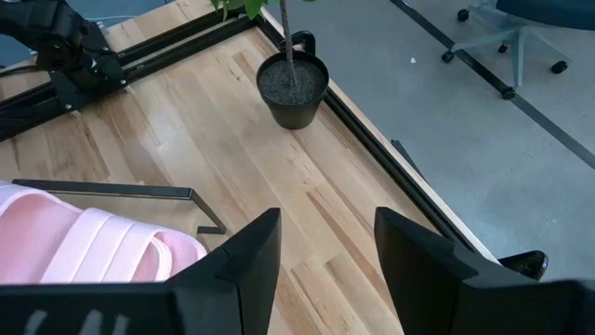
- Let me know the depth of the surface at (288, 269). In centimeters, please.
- Its depth is about 46.6 centimeters.
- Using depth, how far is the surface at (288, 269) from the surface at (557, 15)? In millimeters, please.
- roughly 1713 millimeters
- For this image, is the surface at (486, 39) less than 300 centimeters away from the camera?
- Yes.
